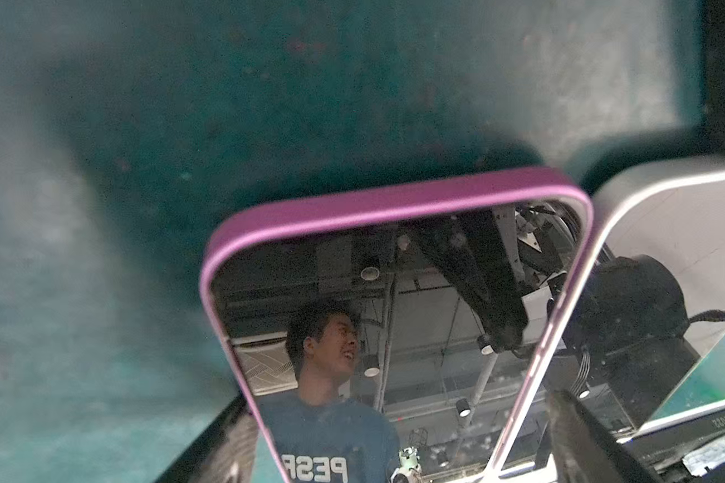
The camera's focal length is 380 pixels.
Input: Would the left-right distance between the white-edged phone at pixel x=711, y=239 and the purple-edged phone at pixel x=393, y=344 start shrinking if the white-edged phone at pixel x=711, y=239 rolled toward the left of the picture? Answer in JSON.
Output: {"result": "yes"}
Input: After applying np.flipud to the image, which would appear lower, the white-edged phone at pixel x=711, y=239 or the purple-edged phone at pixel x=393, y=344? Answer in JSON.
Output: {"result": "the white-edged phone"}
Input: If this shot were displayed unmirrored, unlike a selfie preview, is the white-edged phone at pixel x=711, y=239 on the left or right of the purple-edged phone at pixel x=393, y=344? Answer in JSON.
Output: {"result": "right"}
